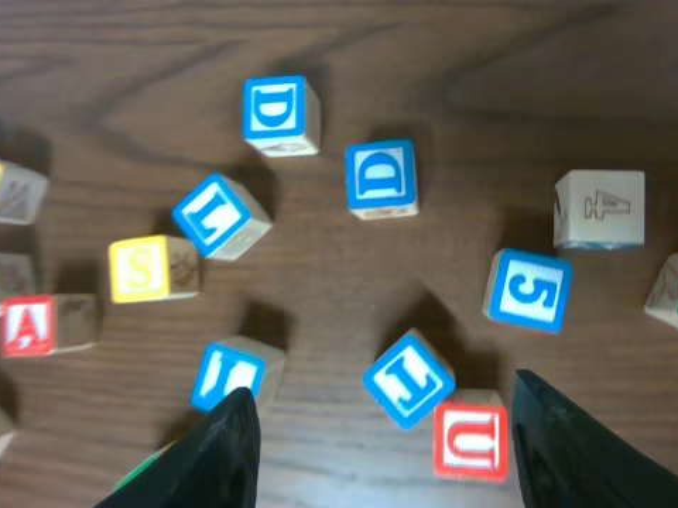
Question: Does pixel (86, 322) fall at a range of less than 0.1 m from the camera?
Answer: No.

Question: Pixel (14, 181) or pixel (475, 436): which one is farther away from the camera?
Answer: Pixel (14, 181).

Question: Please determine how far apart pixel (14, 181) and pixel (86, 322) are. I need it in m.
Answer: 0.086 m.

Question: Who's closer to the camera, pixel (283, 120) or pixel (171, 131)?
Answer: Pixel (283, 120).

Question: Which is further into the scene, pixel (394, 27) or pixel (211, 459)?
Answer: Pixel (394, 27).

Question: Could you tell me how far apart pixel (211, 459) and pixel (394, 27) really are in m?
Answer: 0.232 m.

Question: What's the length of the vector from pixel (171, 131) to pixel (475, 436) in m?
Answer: 0.223 m.

